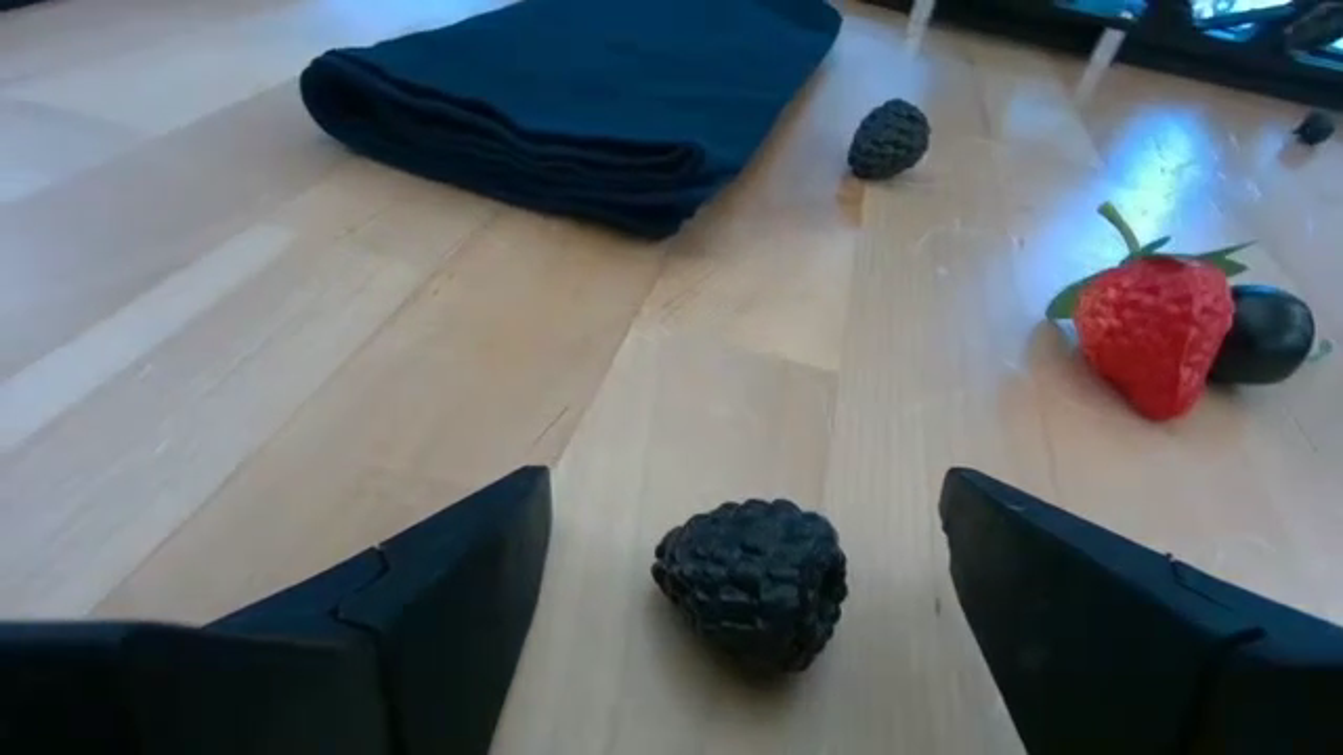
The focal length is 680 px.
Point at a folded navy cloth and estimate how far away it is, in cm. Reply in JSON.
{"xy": [567, 95], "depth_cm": 18.9}
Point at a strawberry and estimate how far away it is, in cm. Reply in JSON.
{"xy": [1150, 326], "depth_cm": 14.8}
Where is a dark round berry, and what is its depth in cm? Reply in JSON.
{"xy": [1266, 334], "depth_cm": 15.7}
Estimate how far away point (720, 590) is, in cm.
8.6
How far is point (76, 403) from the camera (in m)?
0.11
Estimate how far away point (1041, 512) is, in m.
0.09
